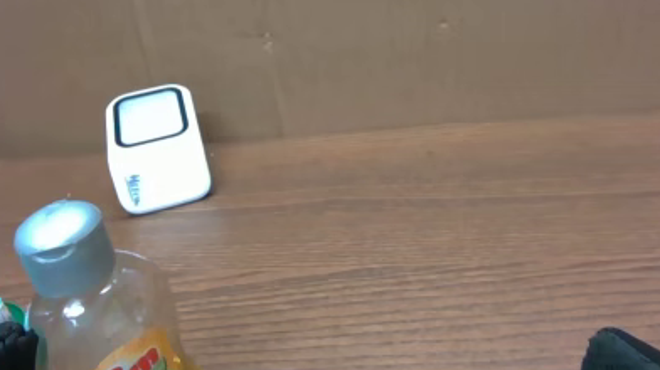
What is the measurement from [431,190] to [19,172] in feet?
1.68

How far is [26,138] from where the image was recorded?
0.72m

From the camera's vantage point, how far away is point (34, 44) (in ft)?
2.12

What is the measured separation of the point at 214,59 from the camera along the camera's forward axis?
2.041ft

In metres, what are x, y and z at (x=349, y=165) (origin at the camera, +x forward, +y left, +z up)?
(0.565, -0.020, 0.021)

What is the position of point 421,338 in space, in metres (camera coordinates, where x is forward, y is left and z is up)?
(0.344, -0.057, -0.095)

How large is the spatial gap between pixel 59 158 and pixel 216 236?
0.34 metres

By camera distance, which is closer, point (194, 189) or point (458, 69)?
point (194, 189)

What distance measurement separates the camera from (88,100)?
0.67 metres

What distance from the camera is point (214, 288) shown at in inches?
16.43

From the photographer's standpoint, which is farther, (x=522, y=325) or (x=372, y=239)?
(x=372, y=239)

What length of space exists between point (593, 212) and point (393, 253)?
0.16 metres

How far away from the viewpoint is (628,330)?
327 millimetres

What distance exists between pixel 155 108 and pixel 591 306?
0.43 m

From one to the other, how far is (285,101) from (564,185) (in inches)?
12.52

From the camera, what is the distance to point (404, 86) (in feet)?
1.99

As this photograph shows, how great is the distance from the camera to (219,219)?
505mm

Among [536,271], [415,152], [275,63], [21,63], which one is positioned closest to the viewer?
[536,271]

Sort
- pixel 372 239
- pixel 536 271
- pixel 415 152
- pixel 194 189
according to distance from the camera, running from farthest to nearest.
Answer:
pixel 415 152, pixel 194 189, pixel 372 239, pixel 536 271

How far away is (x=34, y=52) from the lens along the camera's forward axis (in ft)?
2.14

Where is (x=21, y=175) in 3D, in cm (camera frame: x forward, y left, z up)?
(66.1, 37.8, 1.2)

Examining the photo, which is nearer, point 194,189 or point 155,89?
point 194,189

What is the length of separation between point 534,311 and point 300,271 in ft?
0.55
